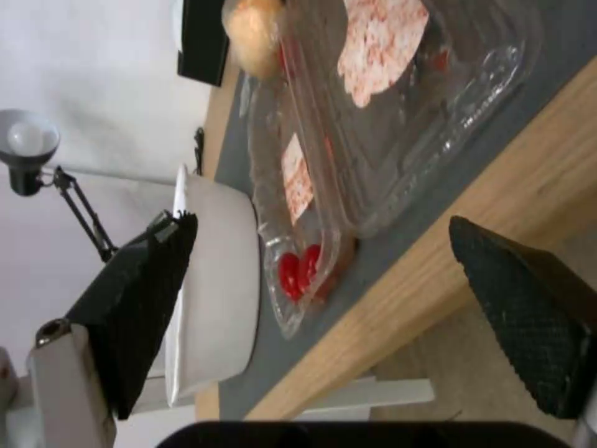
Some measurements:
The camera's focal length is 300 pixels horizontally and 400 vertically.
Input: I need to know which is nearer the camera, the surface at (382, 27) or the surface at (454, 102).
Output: surface at (454, 102)
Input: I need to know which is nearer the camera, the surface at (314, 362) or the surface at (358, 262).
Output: surface at (358, 262)
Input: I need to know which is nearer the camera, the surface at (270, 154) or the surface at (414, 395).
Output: surface at (270, 154)
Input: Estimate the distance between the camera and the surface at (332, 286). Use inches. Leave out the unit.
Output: 9
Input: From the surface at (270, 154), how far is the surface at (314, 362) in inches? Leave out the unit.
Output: 7
